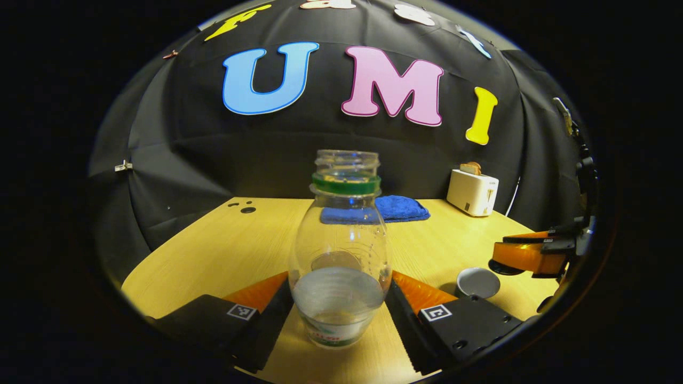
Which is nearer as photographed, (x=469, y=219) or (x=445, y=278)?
(x=445, y=278)

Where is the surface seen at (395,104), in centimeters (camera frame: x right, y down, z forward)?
(16.0, -32.8, 46.5)

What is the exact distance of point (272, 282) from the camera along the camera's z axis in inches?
4.54

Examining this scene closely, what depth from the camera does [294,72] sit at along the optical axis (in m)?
0.38

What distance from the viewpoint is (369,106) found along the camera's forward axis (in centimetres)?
46.3

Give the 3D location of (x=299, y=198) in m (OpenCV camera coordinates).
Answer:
(-0.169, 0.012, 0.619)

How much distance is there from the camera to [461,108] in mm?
485

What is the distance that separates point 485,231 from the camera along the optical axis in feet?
1.34

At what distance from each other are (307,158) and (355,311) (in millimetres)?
519

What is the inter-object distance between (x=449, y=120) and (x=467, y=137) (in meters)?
0.13

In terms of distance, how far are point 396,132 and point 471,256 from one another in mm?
476

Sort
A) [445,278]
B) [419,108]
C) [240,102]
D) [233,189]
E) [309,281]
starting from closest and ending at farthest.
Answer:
[309,281], [445,278], [240,102], [419,108], [233,189]

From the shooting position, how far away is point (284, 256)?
1.024 feet

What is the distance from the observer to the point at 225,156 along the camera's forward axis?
48.5cm

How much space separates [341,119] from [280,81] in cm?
24.5

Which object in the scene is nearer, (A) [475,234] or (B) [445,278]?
(B) [445,278]

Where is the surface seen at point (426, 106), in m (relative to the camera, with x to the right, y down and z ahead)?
(0.278, -0.347, 0.471)

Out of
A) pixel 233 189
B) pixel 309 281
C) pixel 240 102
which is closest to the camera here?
pixel 309 281

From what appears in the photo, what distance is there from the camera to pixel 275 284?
0.372 feet

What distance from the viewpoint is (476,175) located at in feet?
1.69

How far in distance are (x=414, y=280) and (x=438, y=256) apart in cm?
26.1

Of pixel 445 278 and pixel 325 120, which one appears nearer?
pixel 445 278

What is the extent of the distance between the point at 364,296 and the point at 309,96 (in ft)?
1.78
